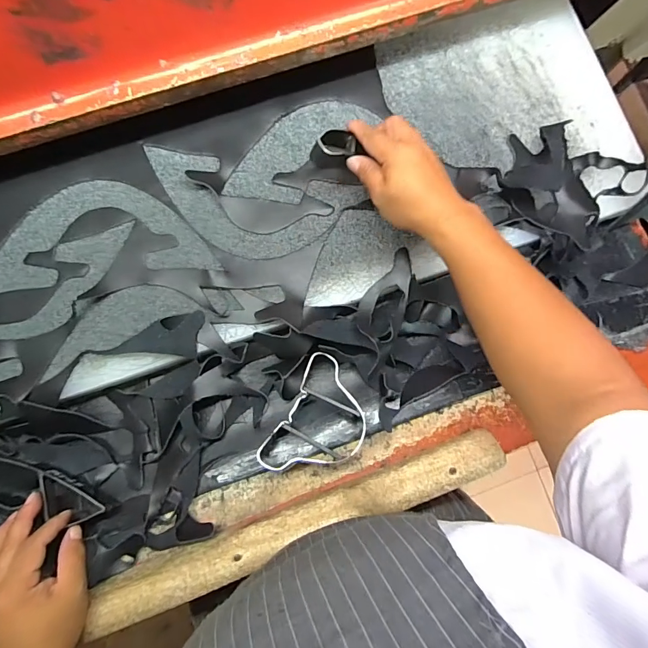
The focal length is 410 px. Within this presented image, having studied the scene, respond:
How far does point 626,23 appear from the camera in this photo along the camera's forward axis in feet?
1.863

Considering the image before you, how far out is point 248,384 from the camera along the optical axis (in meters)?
0.473

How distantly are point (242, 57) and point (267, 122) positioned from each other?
0.253 feet

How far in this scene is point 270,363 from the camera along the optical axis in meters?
0.477

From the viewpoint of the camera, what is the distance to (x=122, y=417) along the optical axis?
45.8 centimetres

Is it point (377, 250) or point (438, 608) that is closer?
point (438, 608)

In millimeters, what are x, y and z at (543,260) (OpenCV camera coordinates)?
(260, -75, 484)

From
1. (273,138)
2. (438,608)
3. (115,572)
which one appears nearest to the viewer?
(438,608)

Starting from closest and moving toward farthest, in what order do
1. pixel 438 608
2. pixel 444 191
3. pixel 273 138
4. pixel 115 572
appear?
pixel 438 608, pixel 444 191, pixel 115 572, pixel 273 138

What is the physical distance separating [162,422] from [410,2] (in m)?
0.530

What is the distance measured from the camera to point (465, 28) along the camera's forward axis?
50.9 centimetres

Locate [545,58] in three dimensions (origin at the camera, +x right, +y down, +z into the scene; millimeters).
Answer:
(280, -335, 515)

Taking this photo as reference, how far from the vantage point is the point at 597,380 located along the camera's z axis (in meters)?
0.320

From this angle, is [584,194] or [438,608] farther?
[584,194]

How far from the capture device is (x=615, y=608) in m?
0.186

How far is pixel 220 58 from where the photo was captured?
1.352 feet

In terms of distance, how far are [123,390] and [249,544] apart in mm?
217

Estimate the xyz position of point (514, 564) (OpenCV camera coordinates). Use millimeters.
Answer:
(108, 136, 231)

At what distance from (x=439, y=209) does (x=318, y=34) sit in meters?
0.233

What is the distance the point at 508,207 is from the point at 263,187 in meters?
0.289

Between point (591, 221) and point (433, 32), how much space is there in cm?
30.3

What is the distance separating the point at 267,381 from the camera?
0.473 meters

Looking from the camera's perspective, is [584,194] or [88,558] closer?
[88,558]
